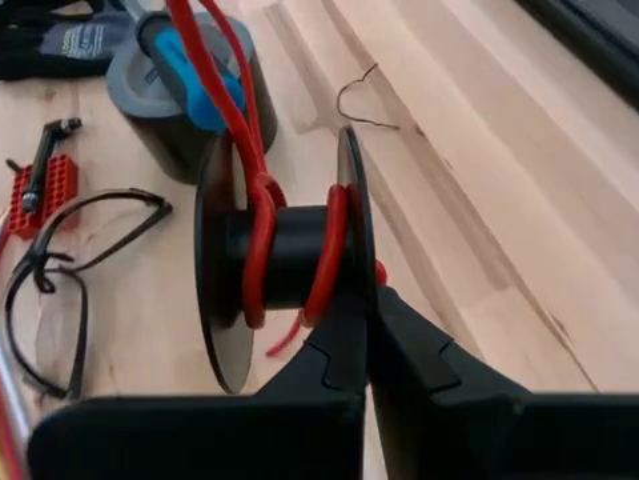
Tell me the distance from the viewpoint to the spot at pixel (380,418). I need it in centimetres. Close to 8.6 centimetres.
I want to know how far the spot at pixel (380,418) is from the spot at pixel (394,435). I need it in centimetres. 0.9 centimetres or so.
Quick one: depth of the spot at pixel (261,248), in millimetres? 114 millimetres, roughly.
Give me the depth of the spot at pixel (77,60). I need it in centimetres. Estimated at 41.3 centimetres.
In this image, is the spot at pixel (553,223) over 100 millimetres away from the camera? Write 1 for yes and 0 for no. 1
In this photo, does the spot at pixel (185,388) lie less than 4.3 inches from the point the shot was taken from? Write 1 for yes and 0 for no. 0
